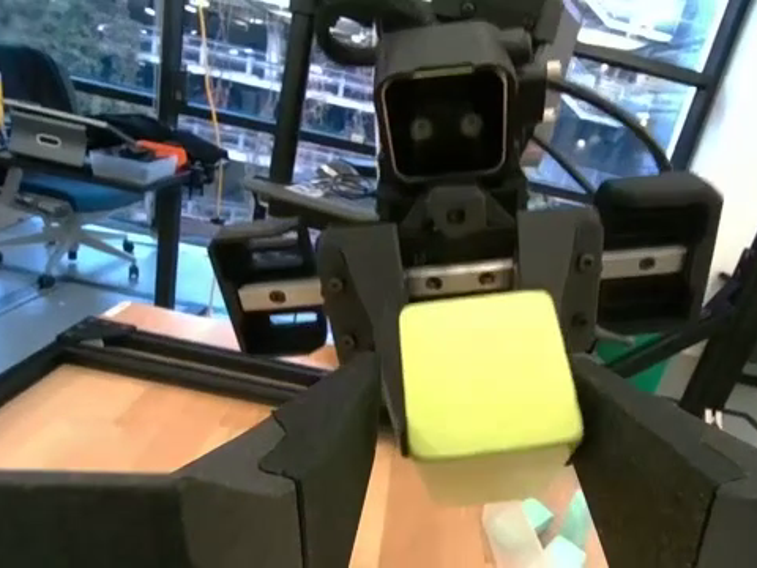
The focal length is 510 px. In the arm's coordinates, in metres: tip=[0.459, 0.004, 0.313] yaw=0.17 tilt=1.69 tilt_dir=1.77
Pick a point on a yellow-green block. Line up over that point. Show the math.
Yellow-green block: at (489, 388)
Spot straight below the gripper: (473, 378)
Error right in the picture ≈ 0.002 m
Error up in the picture ≈ -0.014 m
Picture right, in the arm's axes = (cos(yaw), sin(yaw)) = (cos(0.17), sin(0.17)) = (0.986, 0.169)
Picture up, in the arm's axes = (-sin(yaw), cos(yaw)) = (-0.169, 0.986)
Move = error right · picture right + error up · picture up = 0.002 · (0.986, 0.169) + (-0.014) · (-0.169, 0.986) = (0.004, -0.013) m
New position = tip + move = (0.459, 0.004) + (0.004, -0.013) = (0.463, -0.009) m
Distance to move = √(0.004² + (-0.013)²) = 0.014 m
Lined up to begin with (within 0.02 m)? 0.014 < 0.02, so yes
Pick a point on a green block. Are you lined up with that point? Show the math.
Green block: at (576, 526)
Spot straight below the gripper: (473, 378)
Error right in the picture ≈ 0.185 m
Error up in the picture ≈ 0.302 m (as if seen from straight overhead; perspective puts the point's pixel below the landing spot)
Picture right, in the arm's axes = (cos(yaw), sin(yaw)) = (cos(0.17), sin(0.17)) = (0.986, 0.169)
Picture up, in the arm's axes = (-sin(yaw), cos(yaw)) = (-0.169, 0.986)
Move = error right · picture right + error up · picture up = 0.185 · (0.986, 0.169) + 0.302 · (-0.169, 0.986) = (0.131, 0.329) m
New position = tip + move = (0.459, 0.004) + (0.131, 0.329) = (0.590, 0.333) m
Distance to move = √(0.131² + 0.329²) = 0.354 m
Lined up (within 0.02 m)? 0.354 ≥ 0.02, so no
